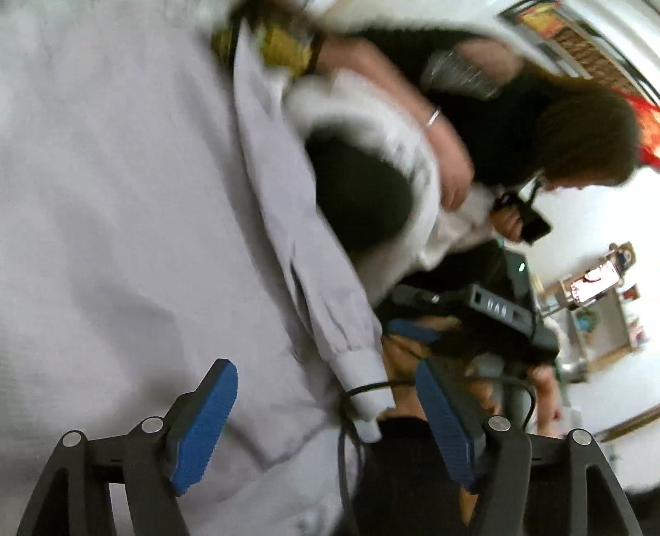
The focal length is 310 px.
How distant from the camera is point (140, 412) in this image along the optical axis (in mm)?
125

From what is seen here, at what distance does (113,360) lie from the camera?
0.414 feet

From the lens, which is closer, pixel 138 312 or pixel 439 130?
pixel 138 312

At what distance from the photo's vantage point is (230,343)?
184mm

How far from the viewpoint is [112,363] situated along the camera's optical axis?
0.410 ft

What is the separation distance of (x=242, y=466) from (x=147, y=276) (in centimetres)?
12.4

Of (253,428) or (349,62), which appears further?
(349,62)

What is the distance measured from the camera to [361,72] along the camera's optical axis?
1.073 feet

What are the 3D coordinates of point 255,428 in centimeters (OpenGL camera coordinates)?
(-4.5, -9.4, -16.8)

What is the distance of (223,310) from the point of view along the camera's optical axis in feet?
0.62

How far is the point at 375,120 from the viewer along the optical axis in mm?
296

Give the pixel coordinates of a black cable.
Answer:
(350,416)

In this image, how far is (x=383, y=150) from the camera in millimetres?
304

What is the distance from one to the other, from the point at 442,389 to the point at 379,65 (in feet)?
1.30

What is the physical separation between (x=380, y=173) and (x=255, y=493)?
11.98 inches

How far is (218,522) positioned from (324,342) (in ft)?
0.47

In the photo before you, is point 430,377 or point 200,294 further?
point 200,294

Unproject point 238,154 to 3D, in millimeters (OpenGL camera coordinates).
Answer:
(-73, 99, -230)
